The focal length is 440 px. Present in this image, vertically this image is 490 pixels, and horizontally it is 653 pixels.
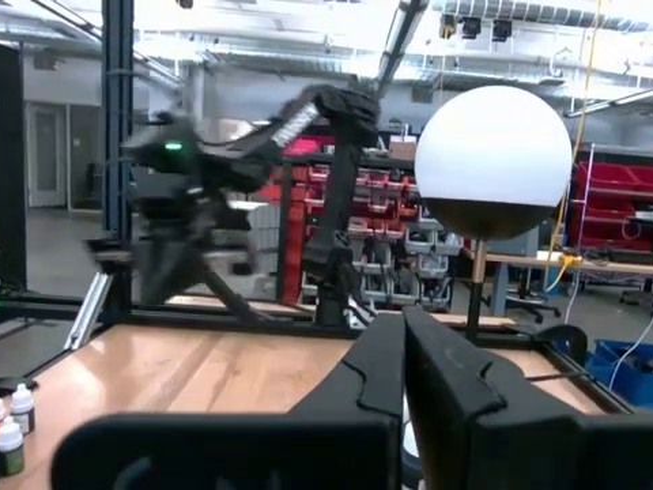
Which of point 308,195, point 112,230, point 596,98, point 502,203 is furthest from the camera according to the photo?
point 596,98

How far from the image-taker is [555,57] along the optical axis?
13.704 ft

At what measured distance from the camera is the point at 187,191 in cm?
47.5

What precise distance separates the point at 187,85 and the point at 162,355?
4.851 metres

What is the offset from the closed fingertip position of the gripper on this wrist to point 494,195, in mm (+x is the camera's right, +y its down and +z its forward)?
(176, -76, 386)

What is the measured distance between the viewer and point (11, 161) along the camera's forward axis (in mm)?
2706

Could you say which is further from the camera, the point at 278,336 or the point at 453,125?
the point at 278,336

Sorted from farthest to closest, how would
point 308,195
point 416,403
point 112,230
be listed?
point 308,195, point 112,230, point 416,403

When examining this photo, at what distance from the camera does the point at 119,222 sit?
2.399ft

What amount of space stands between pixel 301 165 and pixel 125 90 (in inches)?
73.87

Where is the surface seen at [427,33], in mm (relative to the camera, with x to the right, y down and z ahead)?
(999, -2079, 4247)

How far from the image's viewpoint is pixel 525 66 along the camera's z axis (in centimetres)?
438.4

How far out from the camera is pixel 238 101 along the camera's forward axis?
494.5 cm

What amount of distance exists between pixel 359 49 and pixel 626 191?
2.928 m

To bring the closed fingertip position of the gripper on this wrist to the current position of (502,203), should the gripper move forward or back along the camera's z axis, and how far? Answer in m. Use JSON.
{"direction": "forward", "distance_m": 0.388}

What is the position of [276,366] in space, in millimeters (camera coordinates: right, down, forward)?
(-69, 172, 628)

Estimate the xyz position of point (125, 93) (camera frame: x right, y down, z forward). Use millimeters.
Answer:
(-311, -236, 705)

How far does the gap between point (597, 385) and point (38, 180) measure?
546.9cm

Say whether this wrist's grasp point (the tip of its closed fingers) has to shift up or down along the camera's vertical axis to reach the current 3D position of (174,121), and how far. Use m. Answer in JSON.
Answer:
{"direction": "up", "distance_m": 0.159}

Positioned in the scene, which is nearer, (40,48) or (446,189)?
(446,189)

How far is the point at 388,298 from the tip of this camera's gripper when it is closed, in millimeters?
2230

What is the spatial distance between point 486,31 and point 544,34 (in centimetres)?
56.4

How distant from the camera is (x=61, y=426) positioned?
18.28 inches

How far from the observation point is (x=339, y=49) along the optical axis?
4.688 meters

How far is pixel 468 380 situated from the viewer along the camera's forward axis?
6.7cm

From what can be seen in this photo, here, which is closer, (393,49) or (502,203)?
(502,203)

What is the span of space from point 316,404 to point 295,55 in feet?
16.866
